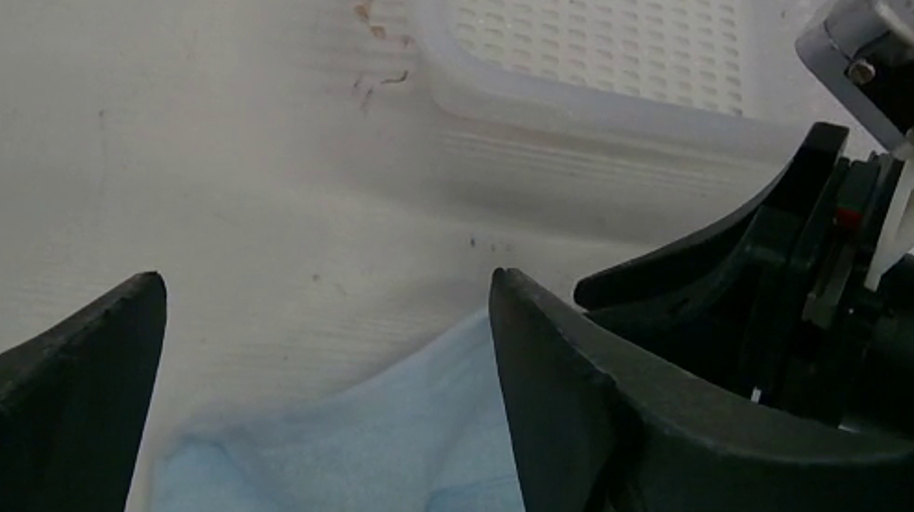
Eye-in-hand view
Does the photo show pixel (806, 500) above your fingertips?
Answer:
No.
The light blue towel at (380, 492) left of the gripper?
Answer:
No
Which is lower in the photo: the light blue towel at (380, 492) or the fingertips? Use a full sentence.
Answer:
In the photo, the light blue towel at (380, 492) appears lower than the fingertips.
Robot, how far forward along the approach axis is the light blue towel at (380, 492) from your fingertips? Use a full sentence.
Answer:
The fingertips would come level with the light blue towel at (380, 492) after a forward move of 0.015 meters.
